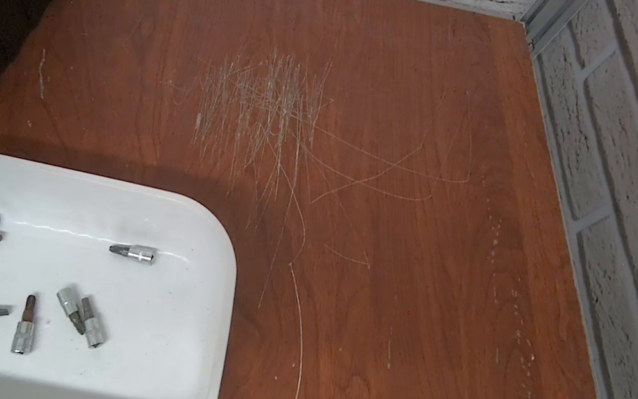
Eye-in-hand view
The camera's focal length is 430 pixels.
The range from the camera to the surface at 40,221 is 0.29 metres.
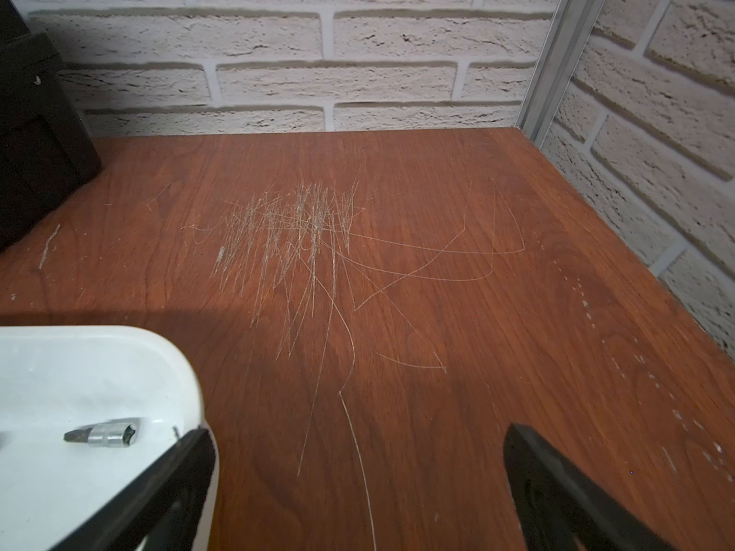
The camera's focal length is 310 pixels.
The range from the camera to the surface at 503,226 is 0.27 metres.
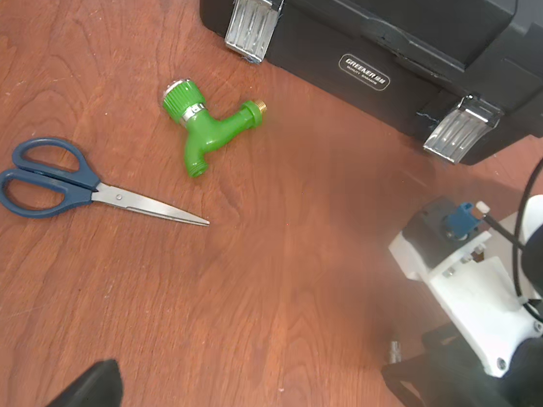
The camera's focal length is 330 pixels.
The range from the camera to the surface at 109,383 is 0.09 metres.
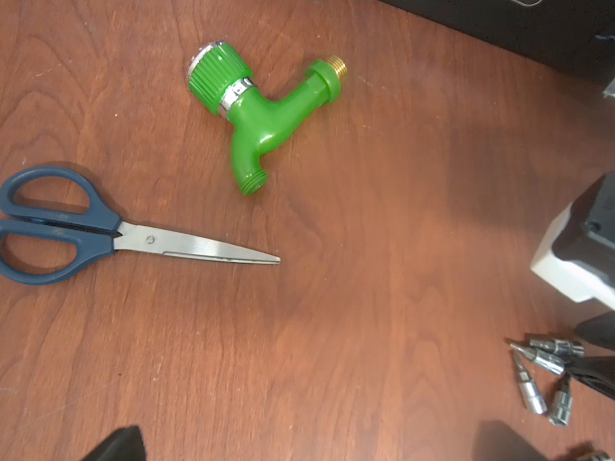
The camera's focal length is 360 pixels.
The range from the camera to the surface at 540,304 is 0.24 metres.
